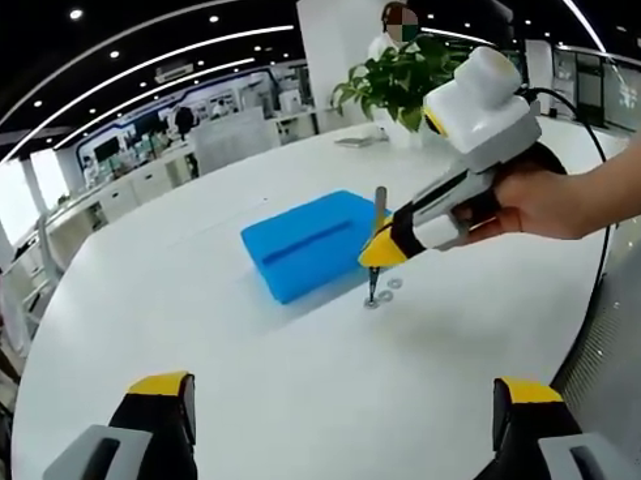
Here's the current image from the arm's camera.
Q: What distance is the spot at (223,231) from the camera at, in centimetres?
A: 51.4 cm.
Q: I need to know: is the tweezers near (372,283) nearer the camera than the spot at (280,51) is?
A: Yes.
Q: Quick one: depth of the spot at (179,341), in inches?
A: 11.2 in.
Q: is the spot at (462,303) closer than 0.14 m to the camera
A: No.
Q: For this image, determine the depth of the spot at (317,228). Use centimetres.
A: 41.4 cm.
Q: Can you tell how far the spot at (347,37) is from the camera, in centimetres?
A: 251.1 cm.
